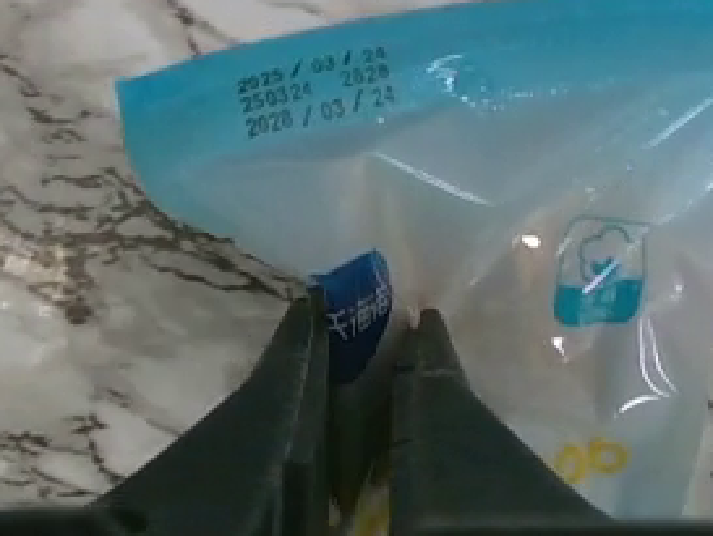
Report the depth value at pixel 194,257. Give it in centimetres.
15.6 centimetres.

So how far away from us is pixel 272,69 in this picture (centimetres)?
14.5 centimetres.

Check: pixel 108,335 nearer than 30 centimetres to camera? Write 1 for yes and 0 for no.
1

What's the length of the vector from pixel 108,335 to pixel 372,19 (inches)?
2.4 inches.

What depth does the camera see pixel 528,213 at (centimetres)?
15.3 centimetres.

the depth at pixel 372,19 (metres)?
0.145 metres.

